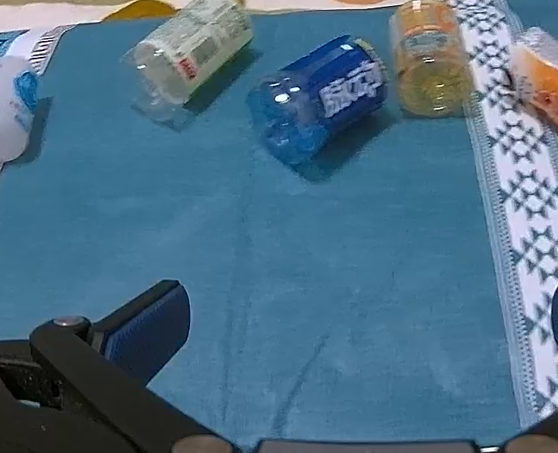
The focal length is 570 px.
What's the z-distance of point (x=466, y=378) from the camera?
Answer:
Close to 30.8 cm.
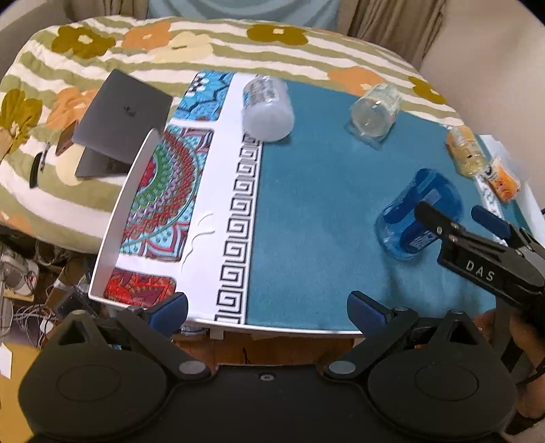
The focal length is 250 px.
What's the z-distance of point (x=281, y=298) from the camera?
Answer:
Close to 22.2 cm.
